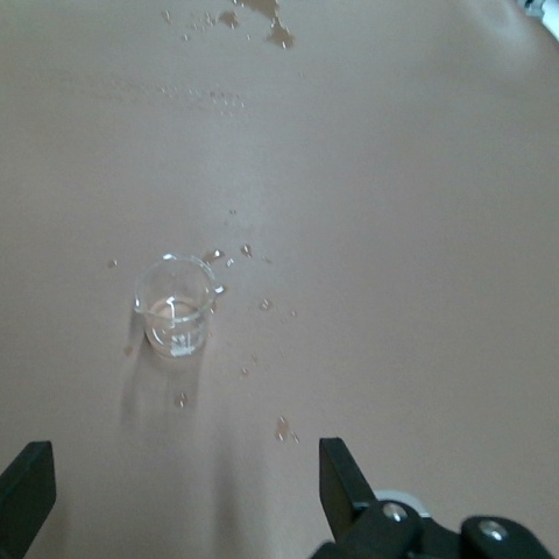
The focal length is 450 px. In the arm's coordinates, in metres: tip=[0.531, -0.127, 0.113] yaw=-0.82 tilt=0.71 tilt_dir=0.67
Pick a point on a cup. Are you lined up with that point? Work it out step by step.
Cup: at (177, 290)
Where the gripper would land if it went straight down: (186, 500)
Error right in the picture ≈ -0.009 m
Error up in the picture ≈ 0.148 m
Picture right, in the arm's axes = (cos(yaw), sin(yaw)) = (cos(-0.82), sin(-0.82)) = (0.682, -0.731)
Picture up, in the arm's axes = (-sin(yaw), cos(yaw)) = (0.731, 0.682)
Move = error right × picture right + error up × picture up = -0.009 × (0.682, -0.731) + 0.148 × (0.731, 0.682) = (0.102, 0.108) m
Goal = tip + move = (0.531, -0.127) + (0.102, 0.108) = (0.633, -0.019) m
Distance to move = √(0.102² + 0.108²) = 0.149 m
Lined up (within 0.02 m)? 0.149 ≥ 0.02, so no
